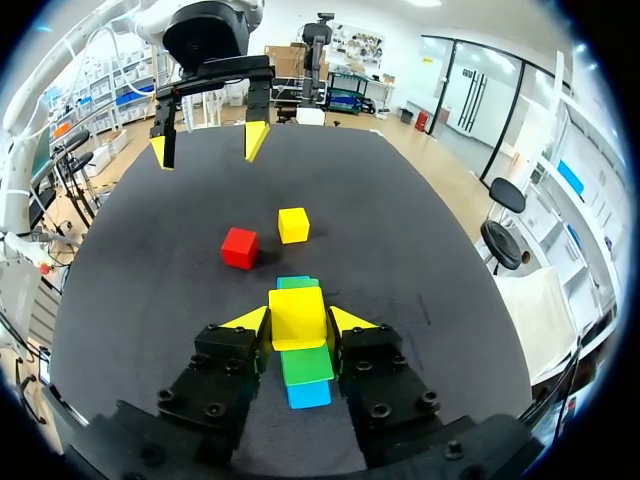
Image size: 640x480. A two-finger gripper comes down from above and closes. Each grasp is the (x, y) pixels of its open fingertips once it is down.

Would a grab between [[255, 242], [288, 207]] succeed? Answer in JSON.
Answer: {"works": false, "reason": "slips"}

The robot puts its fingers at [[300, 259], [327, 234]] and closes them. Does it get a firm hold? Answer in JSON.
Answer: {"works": false, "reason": "misses"}

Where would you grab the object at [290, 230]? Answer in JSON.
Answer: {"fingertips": [[271, 231], [313, 228]]}

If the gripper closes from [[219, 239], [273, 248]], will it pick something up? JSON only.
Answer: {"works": true}

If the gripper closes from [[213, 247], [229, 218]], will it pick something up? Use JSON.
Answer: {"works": false, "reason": "misses"}

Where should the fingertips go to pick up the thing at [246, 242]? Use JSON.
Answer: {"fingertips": [[219, 248], [265, 256]]}

